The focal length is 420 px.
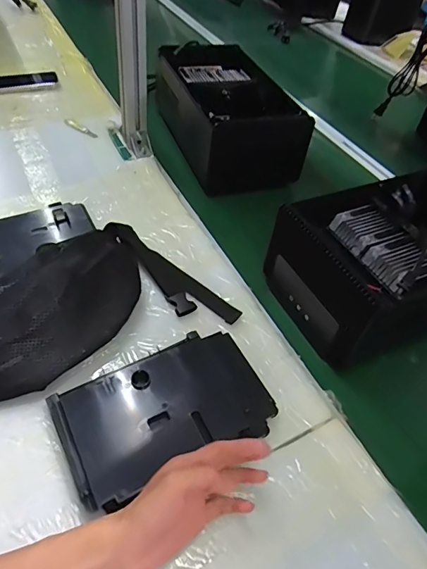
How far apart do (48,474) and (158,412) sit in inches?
4.85

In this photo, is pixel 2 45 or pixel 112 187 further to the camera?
pixel 2 45

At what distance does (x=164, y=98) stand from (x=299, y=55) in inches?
27.39

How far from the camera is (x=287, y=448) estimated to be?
1.488ft

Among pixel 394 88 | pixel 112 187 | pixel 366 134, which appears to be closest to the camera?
pixel 112 187

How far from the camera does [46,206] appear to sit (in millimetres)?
685

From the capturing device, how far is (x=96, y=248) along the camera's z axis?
556 millimetres

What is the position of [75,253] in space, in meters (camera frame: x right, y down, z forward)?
(-0.174, -0.039, 0.534)

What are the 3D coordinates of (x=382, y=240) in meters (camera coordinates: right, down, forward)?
(0.220, -0.057, 0.550)

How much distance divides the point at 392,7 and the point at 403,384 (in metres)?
1.303

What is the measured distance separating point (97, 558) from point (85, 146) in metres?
0.705

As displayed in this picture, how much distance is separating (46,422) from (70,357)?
0.240 feet

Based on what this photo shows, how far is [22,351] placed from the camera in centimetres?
47.0

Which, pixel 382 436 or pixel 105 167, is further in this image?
pixel 105 167

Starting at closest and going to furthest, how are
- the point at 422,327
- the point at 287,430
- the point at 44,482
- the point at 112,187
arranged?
the point at 44,482, the point at 287,430, the point at 422,327, the point at 112,187

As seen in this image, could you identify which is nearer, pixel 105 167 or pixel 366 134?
pixel 105 167

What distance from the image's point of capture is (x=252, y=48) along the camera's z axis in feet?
4.530

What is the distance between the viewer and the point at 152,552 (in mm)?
342

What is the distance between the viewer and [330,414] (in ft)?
1.602

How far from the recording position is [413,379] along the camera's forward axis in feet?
1.815

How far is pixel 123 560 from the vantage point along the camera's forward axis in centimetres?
33.1

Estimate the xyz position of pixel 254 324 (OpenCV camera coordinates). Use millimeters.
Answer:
(55, 54, 562)

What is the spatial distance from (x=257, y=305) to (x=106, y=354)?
0.215 m
